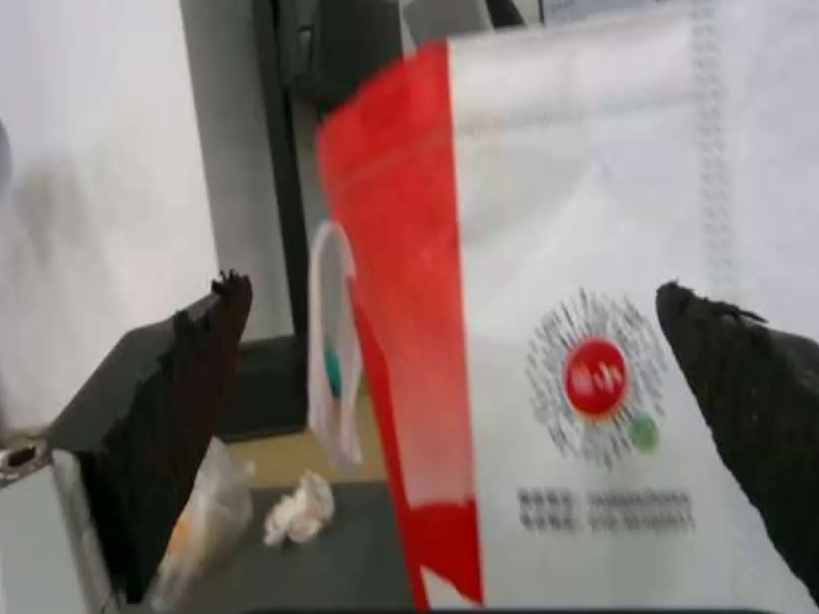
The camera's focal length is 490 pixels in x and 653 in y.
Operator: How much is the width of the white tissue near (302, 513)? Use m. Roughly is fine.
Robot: 0.05 m.
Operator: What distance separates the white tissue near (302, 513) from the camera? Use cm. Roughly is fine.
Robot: 50 cm.
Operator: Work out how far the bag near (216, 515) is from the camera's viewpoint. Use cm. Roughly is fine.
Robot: 48 cm.
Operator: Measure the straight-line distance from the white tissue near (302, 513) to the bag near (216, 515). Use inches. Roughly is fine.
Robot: 3 in.
